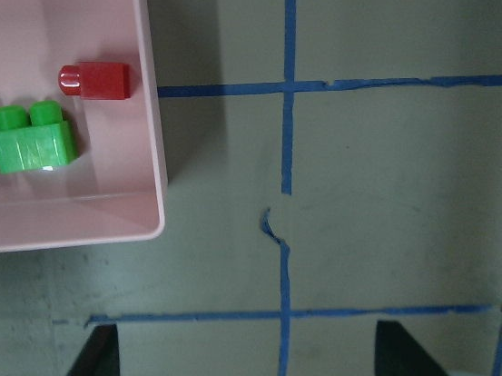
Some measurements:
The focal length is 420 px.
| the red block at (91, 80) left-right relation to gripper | Left. |
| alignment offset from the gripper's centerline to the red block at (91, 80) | 0.116 m left and 0.119 m up. |
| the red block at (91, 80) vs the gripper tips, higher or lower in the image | Higher. |
